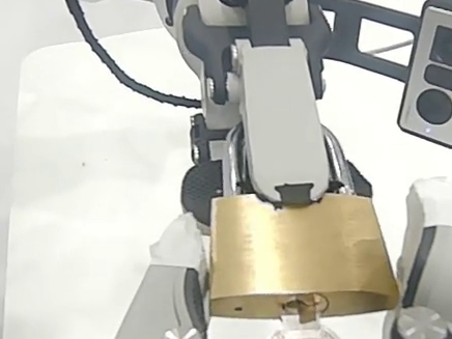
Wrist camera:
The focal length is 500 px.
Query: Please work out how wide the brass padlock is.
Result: Approx. 1.1 inches
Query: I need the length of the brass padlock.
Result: Approx. 1.8 inches
